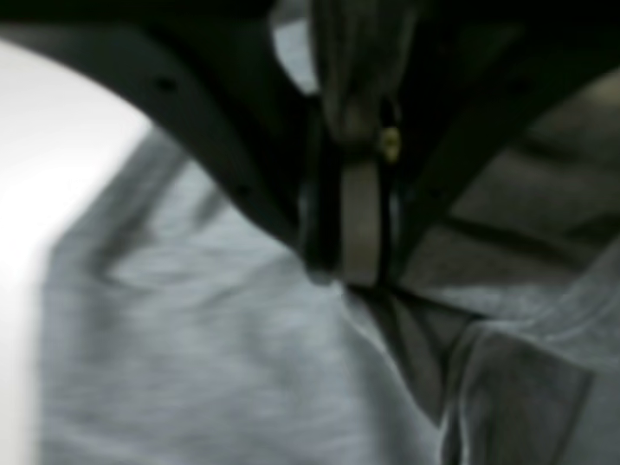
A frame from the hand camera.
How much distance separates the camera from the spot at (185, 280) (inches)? 8.2 inches
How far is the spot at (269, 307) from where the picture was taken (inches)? 8.0 inches
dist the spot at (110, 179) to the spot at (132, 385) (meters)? 0.089 meters
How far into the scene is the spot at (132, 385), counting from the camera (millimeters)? 204 millimeters
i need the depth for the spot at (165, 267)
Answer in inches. 8.3 inches
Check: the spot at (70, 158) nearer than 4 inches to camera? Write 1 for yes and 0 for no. 0
